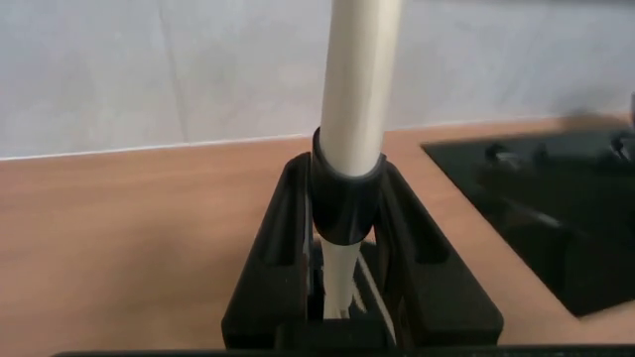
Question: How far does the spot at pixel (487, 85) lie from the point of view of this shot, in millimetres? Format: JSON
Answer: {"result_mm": 832}

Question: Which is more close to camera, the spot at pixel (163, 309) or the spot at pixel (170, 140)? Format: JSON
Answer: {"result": "spot at pixel (163, 309)"}

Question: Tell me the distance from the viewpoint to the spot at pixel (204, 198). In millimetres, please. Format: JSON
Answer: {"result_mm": 532}

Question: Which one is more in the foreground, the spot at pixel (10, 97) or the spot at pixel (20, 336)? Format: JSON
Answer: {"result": "spot at pixel (20, 336)"}

